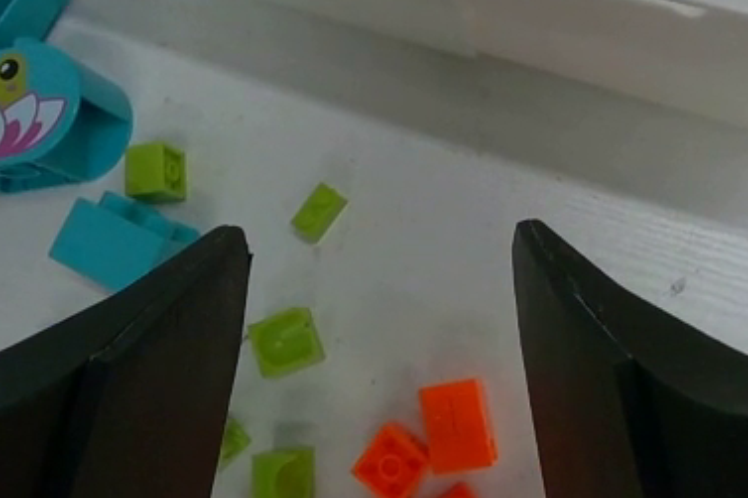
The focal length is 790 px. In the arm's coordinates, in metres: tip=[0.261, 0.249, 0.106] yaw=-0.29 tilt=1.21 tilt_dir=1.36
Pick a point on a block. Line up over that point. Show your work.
Block: pixel (453, 409)
Spot straight below the gripper: (447, 295)
Gap right in the picture: about 0.003 m
Gap up in the picture: about -0.030 m
Picture right, in the arm's axes = (cos(yaw), sin(yaw)) = (cos(-0.29), sin(-0.29)) = (0.958, -0.286)
Picture up, in the arm's axes = (-sin(yaw), cos(yaw)) = (0.286, 0.958)
Move = gap right * picture right + gap up * picture up = 0.003 * (0.958, -0.286) + (-0.030) * (0.286, 0.958) = (-0.006, -0.030) m
Goal = tip + move = (0.261, 0.249) + (-0.006, -0.030) = (0.255, 0.219) m
Distance to move = sqrt((-0.006)^2 + (-0.030)^2) = 0.031 m
Lined up before the move (within 0.02 m)? 0.031 >= 0.02, so no
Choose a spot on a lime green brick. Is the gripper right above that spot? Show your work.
Lime green brick: pixel (153, 163)
Spot straight below the gripper: (447, 295)
Gap right in the picture: about -0.086 m
Gap up in the picture: about 0.041 m
Picture right, in the arm's axes = (cos(yaw), sin(yaw)) = (cos(-0.29), sin(-0.29)) = (0.958, -0.286)
Picture up, in the arm's axes = (-sin(yaw), cos(yaw)) = (0.286, 0.958)
Move = gap right * picture right + gap up * picture up = -0.086 * (0.958, -0.286) + 0.041 * (0.286, 0.958) = (-0.071, 0.064) m
Goal = tip + move = (0.261, 0.249) + (-0.071, 0.064) = (0.190, 0.313) m
Distance to move = sqrt((-0.071)^2 + 0.064^2) = 0.096 m
Lined up (within 0.02 m)? 0.096 >= 0.02, so no
